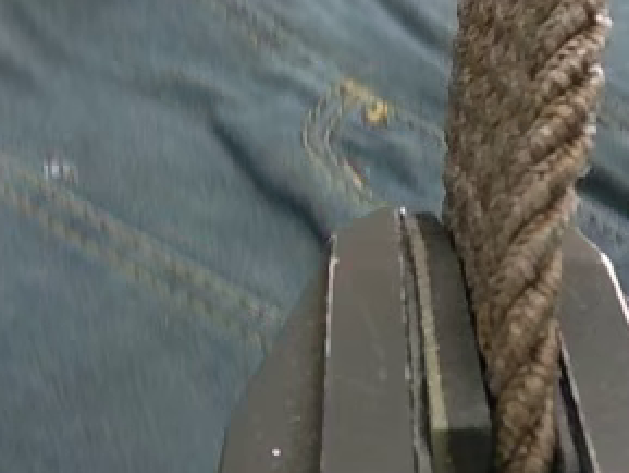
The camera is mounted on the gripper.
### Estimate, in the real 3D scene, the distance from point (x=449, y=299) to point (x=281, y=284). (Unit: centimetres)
13.3 centimetres

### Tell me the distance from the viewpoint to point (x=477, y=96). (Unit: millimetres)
78 millimetres

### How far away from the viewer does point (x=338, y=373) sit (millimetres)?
65 millimetres

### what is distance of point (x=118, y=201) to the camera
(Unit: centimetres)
21.3 centimetres

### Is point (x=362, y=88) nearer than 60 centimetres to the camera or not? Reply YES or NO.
YES

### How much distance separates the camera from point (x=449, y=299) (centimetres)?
7.1 centimetres

